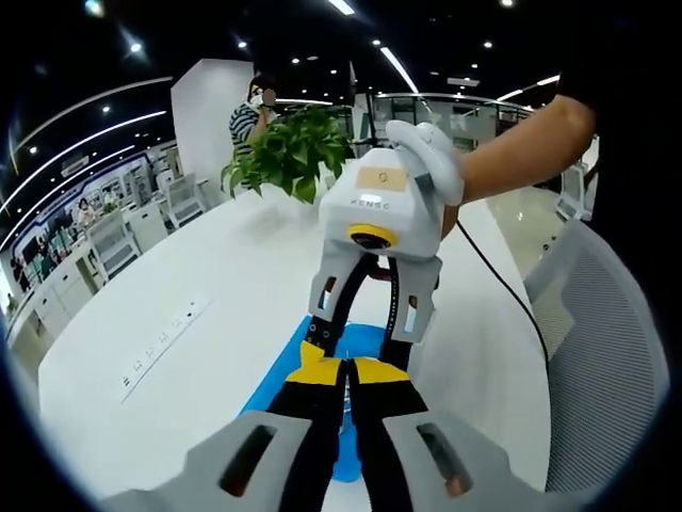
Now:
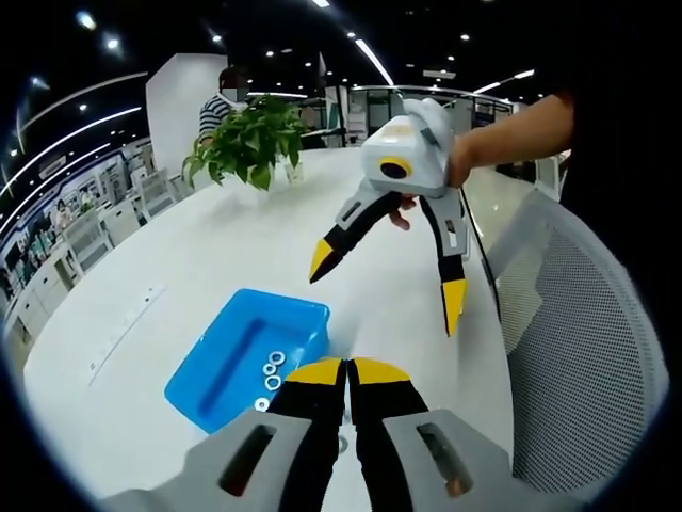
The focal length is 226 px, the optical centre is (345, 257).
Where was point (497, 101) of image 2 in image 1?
[519, 109]
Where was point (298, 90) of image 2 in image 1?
[324, 97]
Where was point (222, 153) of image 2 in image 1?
[263, 163]
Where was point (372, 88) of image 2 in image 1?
[397, 95]
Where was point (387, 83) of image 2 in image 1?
[412, 91]
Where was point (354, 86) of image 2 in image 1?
[378, 94]
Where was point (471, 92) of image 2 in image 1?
[494, 99]
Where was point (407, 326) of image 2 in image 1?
[464, 347]
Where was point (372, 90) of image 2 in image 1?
[397, 97]
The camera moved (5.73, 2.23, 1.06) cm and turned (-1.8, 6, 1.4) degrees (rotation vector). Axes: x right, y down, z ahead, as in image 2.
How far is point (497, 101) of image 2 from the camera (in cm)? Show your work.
Same point in image 1: (519, 109)
Lens distortion: too large to triangulate
Estimated depth: about 397.9 cm
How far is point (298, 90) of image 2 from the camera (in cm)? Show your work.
Same point in image 1: (324, 97)
Lens distortion: too large to triangulate
Estimated depth: about 429.5 cm
